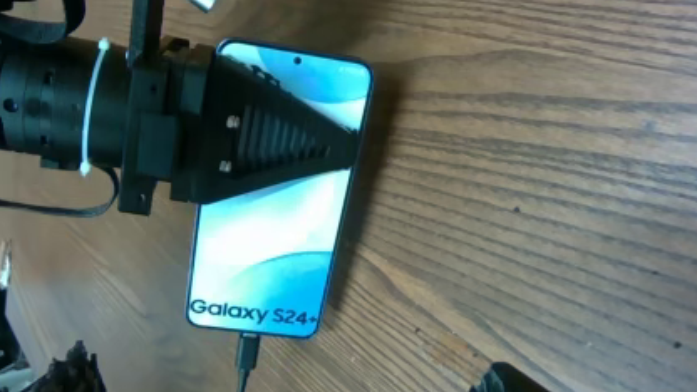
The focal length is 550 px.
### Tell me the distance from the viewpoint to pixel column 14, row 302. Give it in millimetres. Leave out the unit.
803

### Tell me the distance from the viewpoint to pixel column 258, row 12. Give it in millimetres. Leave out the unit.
373

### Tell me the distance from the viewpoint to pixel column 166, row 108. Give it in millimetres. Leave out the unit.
211

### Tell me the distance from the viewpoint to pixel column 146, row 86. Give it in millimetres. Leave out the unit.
201

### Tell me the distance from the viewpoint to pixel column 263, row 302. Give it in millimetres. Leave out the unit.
294

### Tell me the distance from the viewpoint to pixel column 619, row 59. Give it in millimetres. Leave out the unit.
218

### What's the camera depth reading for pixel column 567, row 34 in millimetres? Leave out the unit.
232

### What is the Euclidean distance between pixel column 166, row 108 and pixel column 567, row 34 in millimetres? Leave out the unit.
167

